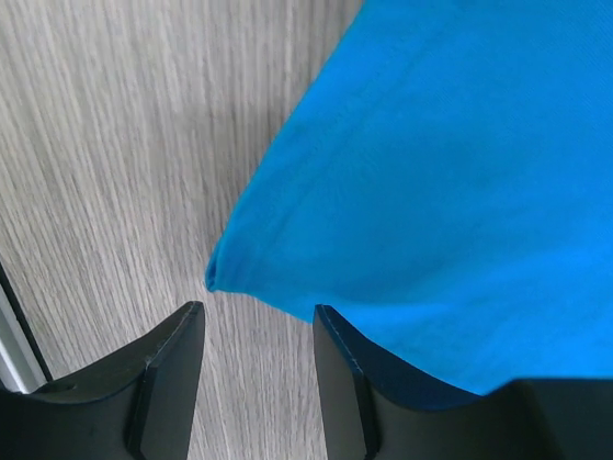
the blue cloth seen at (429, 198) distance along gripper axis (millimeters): 24
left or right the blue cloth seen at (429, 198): right
